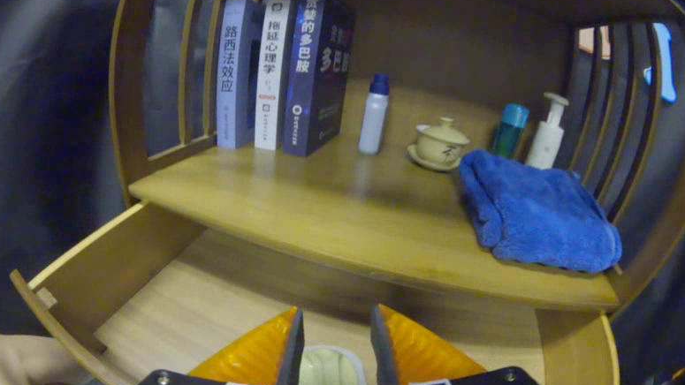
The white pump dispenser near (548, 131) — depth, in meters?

That's 0.352 meters.

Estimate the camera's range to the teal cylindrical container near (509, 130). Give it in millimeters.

The teal cylindrical container near (509, 130) sits about 371 millimeters away.

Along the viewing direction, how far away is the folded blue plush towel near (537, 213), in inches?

About 8.4 inches.

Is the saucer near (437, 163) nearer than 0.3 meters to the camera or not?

no

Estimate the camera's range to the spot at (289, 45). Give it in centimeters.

33.1 centimeters.

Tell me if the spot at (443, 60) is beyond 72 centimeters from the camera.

no

